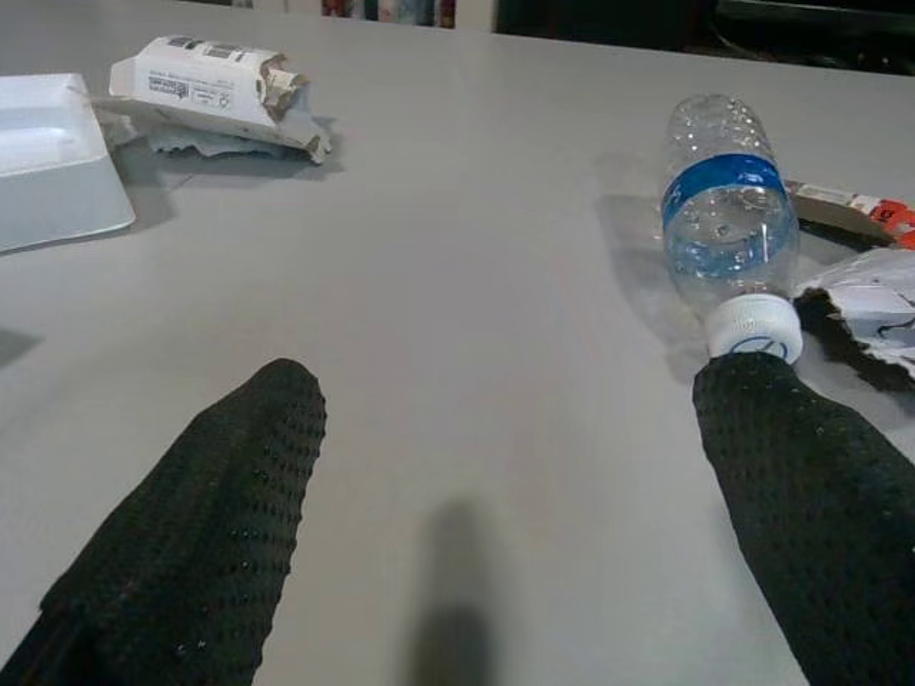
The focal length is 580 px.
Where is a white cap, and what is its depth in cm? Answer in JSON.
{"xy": [754, 322], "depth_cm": 19.1}
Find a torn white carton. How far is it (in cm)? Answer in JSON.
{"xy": [182, 82], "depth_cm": 27.9}
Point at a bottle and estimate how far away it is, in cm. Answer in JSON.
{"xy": [729, 217], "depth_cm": 22.5}
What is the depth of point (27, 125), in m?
0.310
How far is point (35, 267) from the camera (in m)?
0.228
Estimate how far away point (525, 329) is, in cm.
21.9
